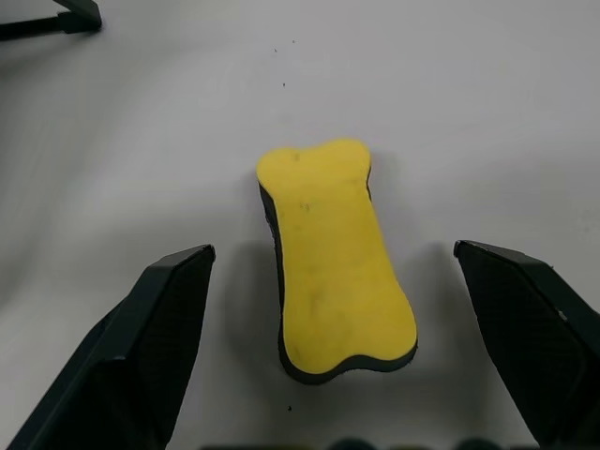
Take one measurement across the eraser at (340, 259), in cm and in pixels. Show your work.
Physical size ≈ 2.9 cm
Edges: (277, 269), (387, 252)
Size in pixels = √((387 − 277)² + (269 − 252)²) = 111 px
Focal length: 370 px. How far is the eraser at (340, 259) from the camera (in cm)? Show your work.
Distance from the camera = focal length × physical size ÷ size in pixels = 370 × 2.9 ÷ 111 = 9.7 cm
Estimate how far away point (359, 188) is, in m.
0.109
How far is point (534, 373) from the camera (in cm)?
7.0
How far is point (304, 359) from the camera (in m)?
0.083
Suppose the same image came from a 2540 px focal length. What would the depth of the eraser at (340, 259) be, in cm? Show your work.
Distance from the camera = focal length × physical size ÷ size in pixels = 2540 × 2.9 ÷ 111 = 66.4 cm
